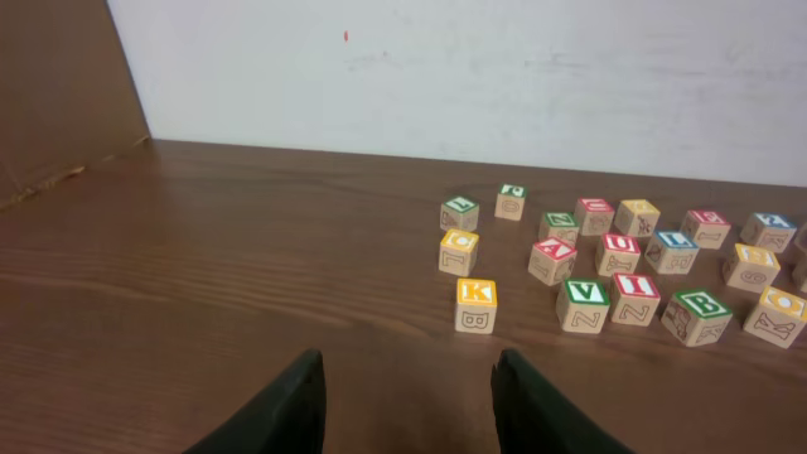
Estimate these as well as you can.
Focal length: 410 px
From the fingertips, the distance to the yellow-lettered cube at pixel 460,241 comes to 0.288 m.
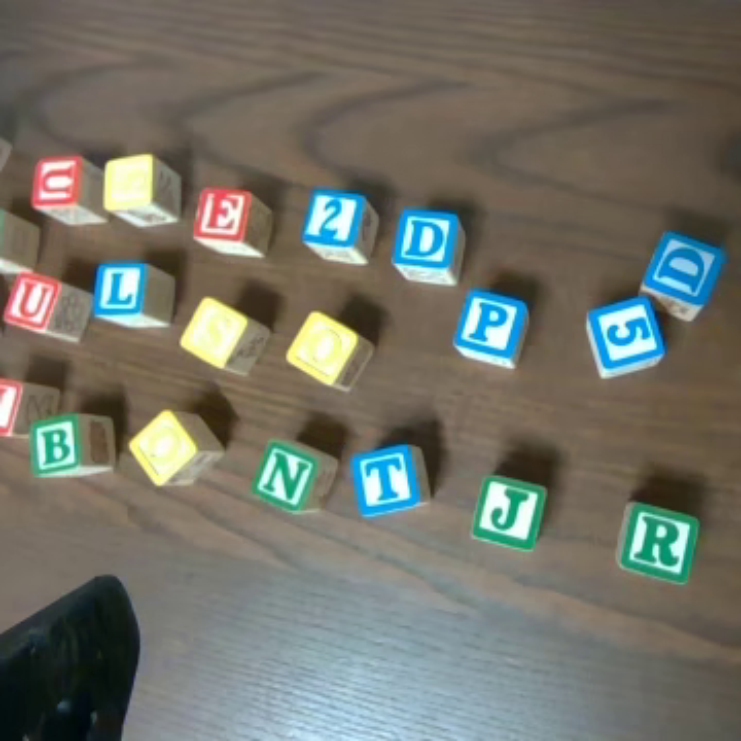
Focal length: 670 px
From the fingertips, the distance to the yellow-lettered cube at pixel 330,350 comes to 0.258 m.
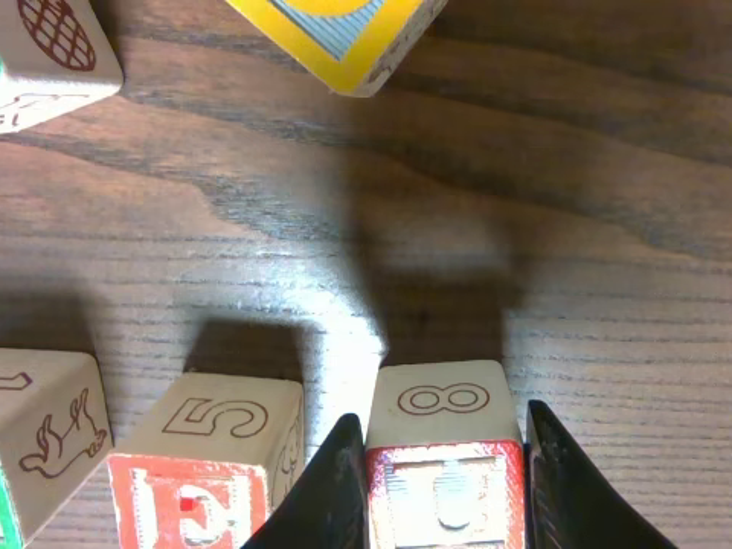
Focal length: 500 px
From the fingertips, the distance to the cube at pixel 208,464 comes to 0.041 m.
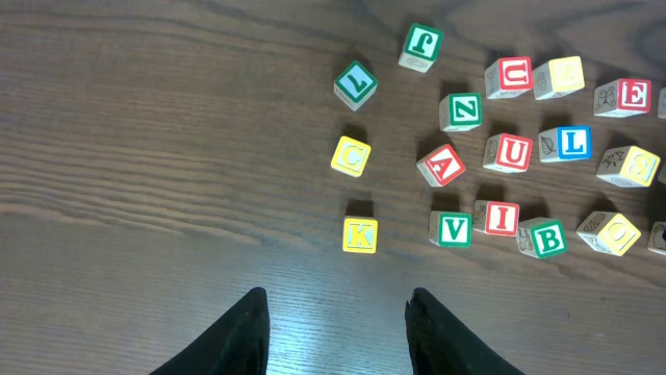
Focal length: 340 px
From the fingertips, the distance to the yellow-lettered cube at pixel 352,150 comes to 0.224 m.
